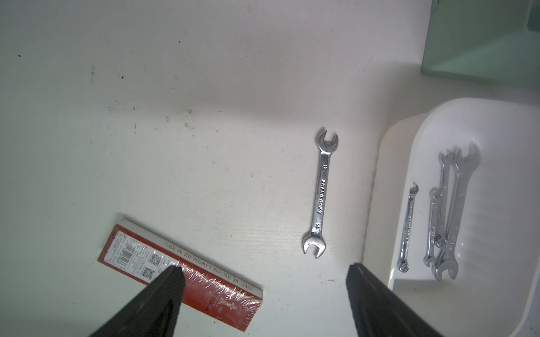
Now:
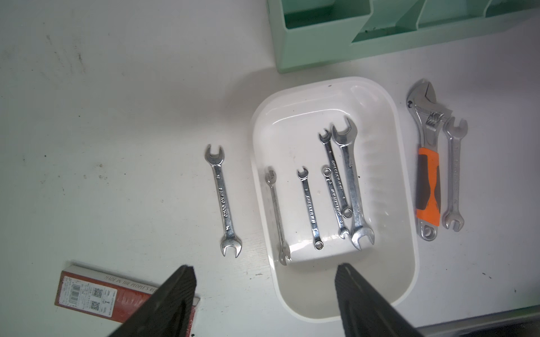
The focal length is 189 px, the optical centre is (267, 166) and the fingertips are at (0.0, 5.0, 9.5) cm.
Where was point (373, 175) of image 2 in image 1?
[478, 212]
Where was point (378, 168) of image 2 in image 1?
[485, 205]
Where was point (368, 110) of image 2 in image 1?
[501, 143]
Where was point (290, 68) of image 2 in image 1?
[442, 72]
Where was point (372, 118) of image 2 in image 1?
[502, 152]
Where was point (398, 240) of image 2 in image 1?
[485, 283]
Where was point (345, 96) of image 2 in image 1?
[486, 121]
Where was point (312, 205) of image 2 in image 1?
[411, 225]
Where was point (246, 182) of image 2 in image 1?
[350, 181]
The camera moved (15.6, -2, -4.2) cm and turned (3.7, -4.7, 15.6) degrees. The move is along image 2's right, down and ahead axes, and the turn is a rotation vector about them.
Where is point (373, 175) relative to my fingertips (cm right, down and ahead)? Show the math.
Same point in image 1: (478, 212)
Lens distortion: small
Without the rotation = (478, 212) rotated by (-3.7, 4.7, -15.6) degrees = (526, 163)
Shift in x = 526 - 373 = 153 px
Pixels from centre = 526 - 267 = 259 px
Depth = (focal length * move right - pixels from centre * move ahead) / shift = (189 * 15.6 - 259 * (-4.2)) / 153 = (2948.4 - (-1087.8)) / 153 = 4036.2 / 153 = 26.4 cm
Right of the camera = (x - centre x) * depth / focal length = (373 - 267) * 26.4 / 189 = 14.8 cm
Down from the camera = (y - centre y) * depth / focal length = (175 - 166) * 26.4 / 189 = 1.3 cm
Offset = (right, down, depth) - fingertips = (14.8, 1.3, 26.4) - (0.0, 5.0, 9.5) = (14.8, -3.7, 16.9) cm
Is that point where the fingertips would close? no
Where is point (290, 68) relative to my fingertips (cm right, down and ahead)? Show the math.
Same point in image 1: (442, 72)
Lens distortion: small
Without the rotation = (442, 72) rotated by (-3.7, 4.7, -15.6) degrees = (433, 34)
Shift in x = 433 - 290 = 143 px
Pixels from centre = 433 - 267 = 166 px
Depth = (focal length * move right - pixels from centre * move ahead) / shift = (189 * 15.6 - 166 * (-4.2)) / 143 = (2948.4 - (-697.2)) / 143 = 3645.6 / 143 = 25.5 cm
Right of the camera ≈ 3.1 cm
Down from the camera ≈ -12.4 cm
Offset = (right, down, depth) - fingertips = (3.1, -12.4, 25.5) - (0.0, 5.0, 9.5) = (3.1, -17.4, 16.0) cm
Is that point where the fingertips would close? no
